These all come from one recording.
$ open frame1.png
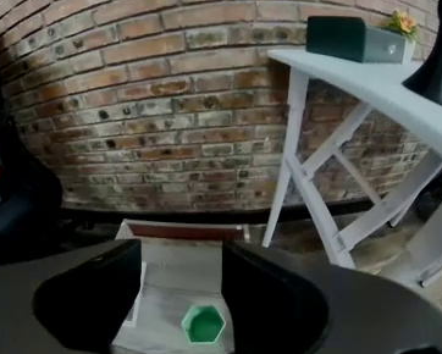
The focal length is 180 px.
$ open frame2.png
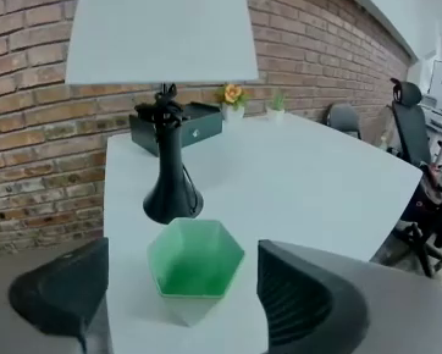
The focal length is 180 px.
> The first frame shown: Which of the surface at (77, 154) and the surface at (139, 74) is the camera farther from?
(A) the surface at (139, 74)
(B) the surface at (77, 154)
(B) the surface at (77, 154)
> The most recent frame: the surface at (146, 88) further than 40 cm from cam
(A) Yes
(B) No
(A) Yes
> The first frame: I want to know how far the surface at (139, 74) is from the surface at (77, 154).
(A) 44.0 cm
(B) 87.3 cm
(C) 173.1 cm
(A) 44.0 cm
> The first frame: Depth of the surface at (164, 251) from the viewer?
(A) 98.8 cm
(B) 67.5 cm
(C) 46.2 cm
(C) 46.2 cm
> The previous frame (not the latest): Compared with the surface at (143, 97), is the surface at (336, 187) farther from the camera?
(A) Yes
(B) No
(A) Yes
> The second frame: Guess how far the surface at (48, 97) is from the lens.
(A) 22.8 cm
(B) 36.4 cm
(B) 36.4 cm
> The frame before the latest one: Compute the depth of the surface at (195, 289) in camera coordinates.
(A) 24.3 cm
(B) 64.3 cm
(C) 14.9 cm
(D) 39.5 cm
(D) 39.5 cm
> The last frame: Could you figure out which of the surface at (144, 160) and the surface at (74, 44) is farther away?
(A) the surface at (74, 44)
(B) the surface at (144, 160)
(B) the surface at (144, 160)
